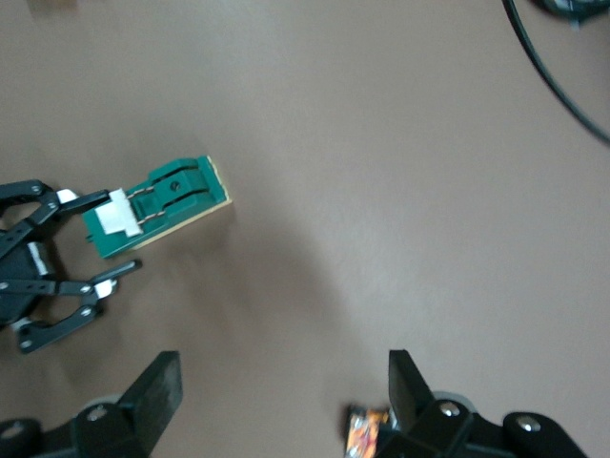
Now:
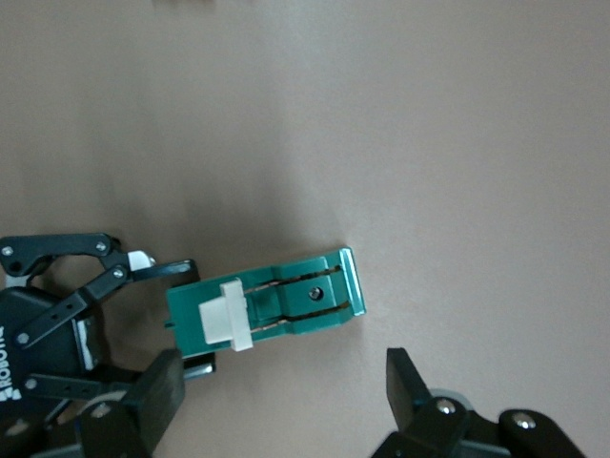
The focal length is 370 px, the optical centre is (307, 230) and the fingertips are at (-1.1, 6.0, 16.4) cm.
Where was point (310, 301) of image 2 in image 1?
[172, 192]
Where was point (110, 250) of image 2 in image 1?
[43, 191]
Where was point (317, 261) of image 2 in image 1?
[173, 163]
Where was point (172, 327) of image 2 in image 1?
[91, 238]
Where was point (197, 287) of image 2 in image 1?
[102, 204]
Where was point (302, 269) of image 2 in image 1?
[163, 171]
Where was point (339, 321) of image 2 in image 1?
[196, 200]
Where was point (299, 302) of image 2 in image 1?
[166, 194]
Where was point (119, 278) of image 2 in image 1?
[53, 208]
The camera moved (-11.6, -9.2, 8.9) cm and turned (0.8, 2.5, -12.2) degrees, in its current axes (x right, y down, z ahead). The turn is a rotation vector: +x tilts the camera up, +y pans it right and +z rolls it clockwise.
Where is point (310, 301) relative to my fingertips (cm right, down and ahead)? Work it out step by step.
In image 1: (172, 192)
Lens distortion: small
Without the rotation = (172, 192) rotated by (-0.8, -2.5, 12.2) degrees = (165, 167)
Parallax in x = 165 - 310 = -145 px
Pixels from centre = 165 - 307 = -142 px
Depth = (focal length · move right - pixels from centre · move ahead) / parallax = (370 · (-11.6) - (-142) · 8.9) / (-145) = (-4292 - (-1263.8)) / (-145) = -3028.2 / (-145) = 20.9 cm
Right of the camera = (x - centre x) · depth / focal length = (310 - 307) · 20.9 / 370 = 0.2 cm
Down from the camera = (y - centre y) · depth / focal length = (301 - 230) · 20.9 / 370 = 4.0 cm
From the fingertips = (right, down, depth) - fingertips = (0.2, 4.0, 20.9) - (-1.1, 6.0, 16.4) = (1.3, -2.0, 4.5) cm
Would closing now pinch that exact spot? no
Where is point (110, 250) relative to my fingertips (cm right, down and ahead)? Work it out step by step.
In image 1: (43, 191)
Lens distortion: small
Without the rotation = (43, 191) rotated by (-0.8, -2.5, 12.2) degrees = (33, 137)
Parallax in y = 137 - 250 = -113 px
Pixels from centre = 137 - 230 = -93 px
Depth = (focal length · move down - pixels from centre · move ahead) / parallax = (370 · (-9.2) - (-93) · 8.9) / (-113) = (-3404 - (-827.7)) / (-113) = -2576.3 / (-113) = 22.8 cm
Right of the camera = (x - centre x) · depth / focal length = (110 - 307) · 22.8 / 370 = -12.1 cm
Down from the camera = (y - centre y) · depth / focal length = (250 - 230) · 22.8 / 370 = 1.2 cm
From the fingertips = (right, down, depth) - fingertips = (-12.1, 1.2, 22.8) - (-1.1, 6.0, 16.4) = (-11.0, -4.8, 6.4) cm
Would closing now pinch that exact spot? no
